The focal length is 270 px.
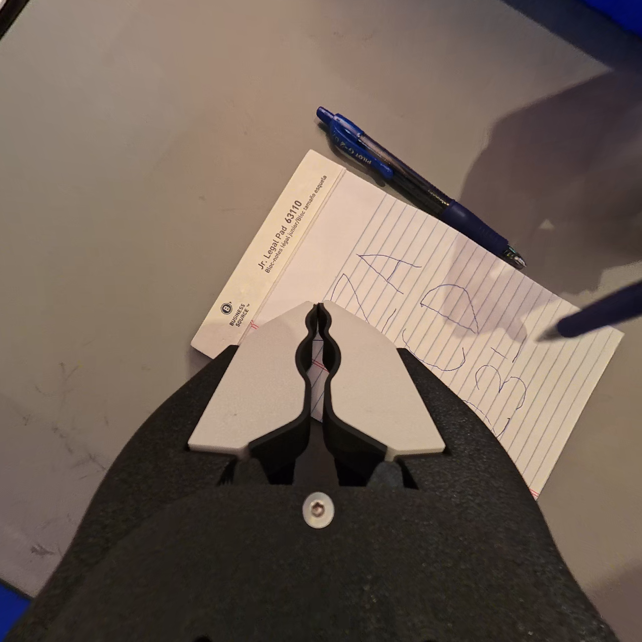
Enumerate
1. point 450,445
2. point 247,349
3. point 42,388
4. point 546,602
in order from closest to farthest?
point 546,602 < point 450,445 < point 247,349 < point 42,388

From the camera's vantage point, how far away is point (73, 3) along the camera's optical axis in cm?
15.3

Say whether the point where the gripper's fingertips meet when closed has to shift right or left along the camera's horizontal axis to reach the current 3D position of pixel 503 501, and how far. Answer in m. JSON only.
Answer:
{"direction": "right", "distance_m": 0.038}

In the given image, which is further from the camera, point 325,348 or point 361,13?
point 361,13

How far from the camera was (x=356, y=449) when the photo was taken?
6.8 cm

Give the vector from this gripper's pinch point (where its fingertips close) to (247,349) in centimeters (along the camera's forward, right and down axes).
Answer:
(-5.0, -2.5, 1.8)

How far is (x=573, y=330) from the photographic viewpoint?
114mm

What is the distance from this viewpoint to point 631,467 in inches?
5.91

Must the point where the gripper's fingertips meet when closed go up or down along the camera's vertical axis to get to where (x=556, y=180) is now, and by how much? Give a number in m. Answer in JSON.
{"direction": "up", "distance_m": 0.074}

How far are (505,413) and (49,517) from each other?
249mm

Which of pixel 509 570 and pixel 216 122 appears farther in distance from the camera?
pixel 216 122

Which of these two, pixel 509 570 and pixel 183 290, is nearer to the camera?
pixel 509 570

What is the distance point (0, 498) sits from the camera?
0.140 m

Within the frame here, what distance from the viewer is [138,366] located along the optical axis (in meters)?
0.146

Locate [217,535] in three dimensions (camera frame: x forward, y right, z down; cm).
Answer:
(4.6, -1.8, 3.6)

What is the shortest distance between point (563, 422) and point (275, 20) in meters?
0.282

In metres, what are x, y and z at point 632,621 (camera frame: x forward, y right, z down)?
(0.146, 0.169, 0.163)

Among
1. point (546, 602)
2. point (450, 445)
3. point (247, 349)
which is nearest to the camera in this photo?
point (546, 602)

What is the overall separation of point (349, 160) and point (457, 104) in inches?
2.85

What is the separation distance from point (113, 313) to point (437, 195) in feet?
0.615

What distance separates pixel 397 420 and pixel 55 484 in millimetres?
185

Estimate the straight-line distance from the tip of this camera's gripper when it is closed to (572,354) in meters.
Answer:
0.145

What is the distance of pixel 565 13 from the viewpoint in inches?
6.37

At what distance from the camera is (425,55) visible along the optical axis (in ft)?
0.520

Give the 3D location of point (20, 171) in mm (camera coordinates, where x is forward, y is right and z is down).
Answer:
(148, -166, -83)

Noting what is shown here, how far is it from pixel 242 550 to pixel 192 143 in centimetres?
18.5

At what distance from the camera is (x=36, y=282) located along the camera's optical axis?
0.479 feet
